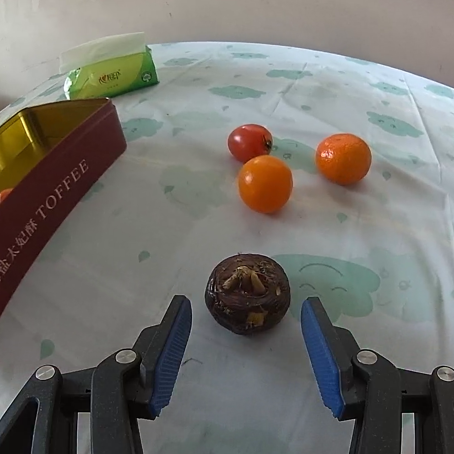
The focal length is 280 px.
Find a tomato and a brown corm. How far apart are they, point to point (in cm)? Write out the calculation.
Tomato: pixel (249, 143), depth ≈ 19.9 cm
Brown corm: pixel (247, 300), depth ≈ 11.9 cm
Gap in the image plane ≈ 9.4 cm
Depth gap = 19.9 − 11.9 = 8.0 cm
Total distance = √(gap in the image plane² + depth gap²) = √(9.4² + 8.0²) = 12.3 cm
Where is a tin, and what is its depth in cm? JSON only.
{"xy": [29, 213], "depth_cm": 15.0}
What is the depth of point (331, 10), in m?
0.526
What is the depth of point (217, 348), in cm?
12.6
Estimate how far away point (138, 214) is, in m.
0.185
